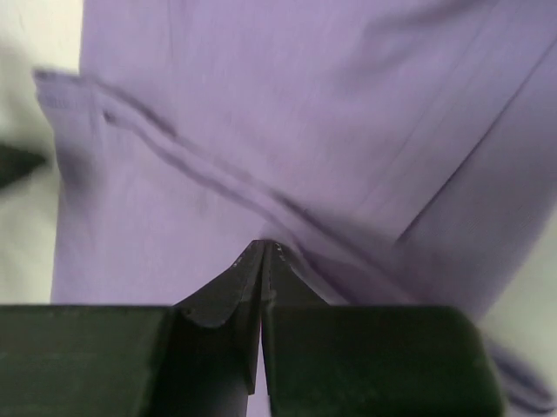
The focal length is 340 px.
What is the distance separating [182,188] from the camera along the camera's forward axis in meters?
0.181

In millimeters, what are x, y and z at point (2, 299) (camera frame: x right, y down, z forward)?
(-312, 97, 380)

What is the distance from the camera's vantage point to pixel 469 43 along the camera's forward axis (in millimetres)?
105

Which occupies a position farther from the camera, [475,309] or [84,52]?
[84,52]

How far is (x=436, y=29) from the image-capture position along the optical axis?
109 millimetres

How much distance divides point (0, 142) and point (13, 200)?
127 mm

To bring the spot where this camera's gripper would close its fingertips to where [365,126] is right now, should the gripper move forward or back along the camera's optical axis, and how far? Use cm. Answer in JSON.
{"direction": "back", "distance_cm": 2.3}

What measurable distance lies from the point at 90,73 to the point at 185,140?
3.18 inches

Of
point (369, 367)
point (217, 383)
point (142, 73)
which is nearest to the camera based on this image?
point (369, 367)

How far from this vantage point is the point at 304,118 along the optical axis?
0.138 m

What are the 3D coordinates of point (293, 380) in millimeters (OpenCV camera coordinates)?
(1, 16, 33)

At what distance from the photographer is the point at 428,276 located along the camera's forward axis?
0.130m

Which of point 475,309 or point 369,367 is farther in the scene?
point 475,309

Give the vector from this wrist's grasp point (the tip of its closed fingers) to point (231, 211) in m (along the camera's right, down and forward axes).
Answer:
(-0.017, -0.018, 0.019)

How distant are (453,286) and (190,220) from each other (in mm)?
129

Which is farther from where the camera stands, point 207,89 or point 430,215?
point 207,89

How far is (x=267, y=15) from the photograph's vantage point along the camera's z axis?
13.5cm

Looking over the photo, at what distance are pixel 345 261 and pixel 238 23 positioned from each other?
109 mm

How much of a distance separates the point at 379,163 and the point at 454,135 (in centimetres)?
2.7

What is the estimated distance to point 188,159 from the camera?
0.570 feet

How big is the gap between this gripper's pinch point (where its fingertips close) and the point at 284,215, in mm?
18

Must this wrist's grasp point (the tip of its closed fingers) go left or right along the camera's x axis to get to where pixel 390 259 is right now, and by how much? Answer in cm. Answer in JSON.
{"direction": "right", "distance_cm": 5.1}

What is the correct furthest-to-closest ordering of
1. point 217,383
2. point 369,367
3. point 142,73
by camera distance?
1. point 142,73
2. point 217,383
3. point 369,367

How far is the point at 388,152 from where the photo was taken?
12.5 centimetres

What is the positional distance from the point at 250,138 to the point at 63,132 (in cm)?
14.4

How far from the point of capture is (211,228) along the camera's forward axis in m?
0.179

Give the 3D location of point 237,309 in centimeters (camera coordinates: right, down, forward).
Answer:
(-1.0, 2.2, 7.8)
